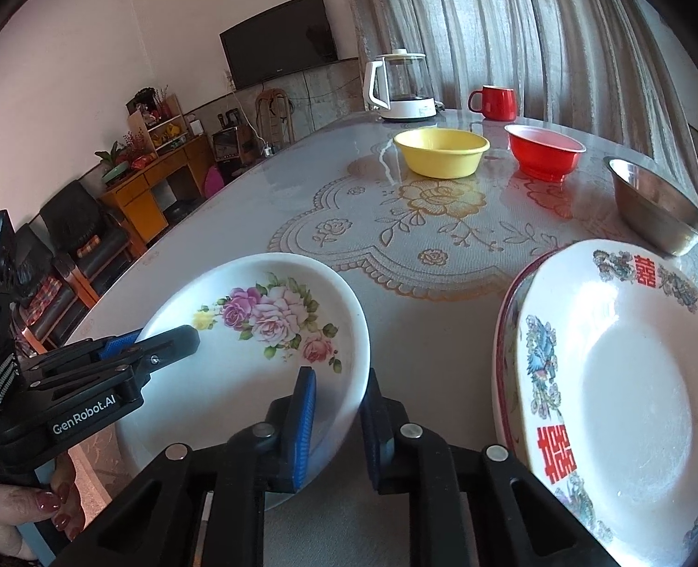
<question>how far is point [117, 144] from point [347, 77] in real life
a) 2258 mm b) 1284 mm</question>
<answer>a</answer>
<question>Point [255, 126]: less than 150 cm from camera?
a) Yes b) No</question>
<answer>b</answer>
